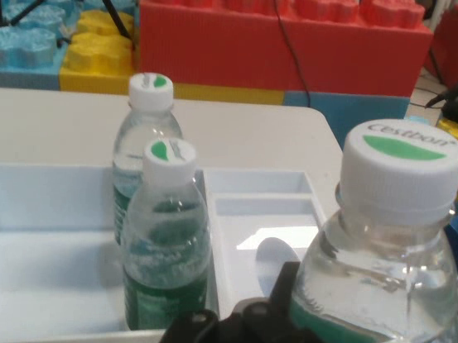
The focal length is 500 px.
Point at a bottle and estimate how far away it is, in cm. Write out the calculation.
Pixel: (166, 247)
Edge pixels: (122, 236), (207, 229)
Size in pixels = √((207 − 122)² + (236 − 229)²) = 85 px
Actual size ≈ 5.6 cm
Depth = focal length × actual size ÷ size in pixels = 500 × 5.6 ÷ 85 = 32.9 cm
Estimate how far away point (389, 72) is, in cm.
109.7
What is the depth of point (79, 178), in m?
0.465
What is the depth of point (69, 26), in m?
1.127
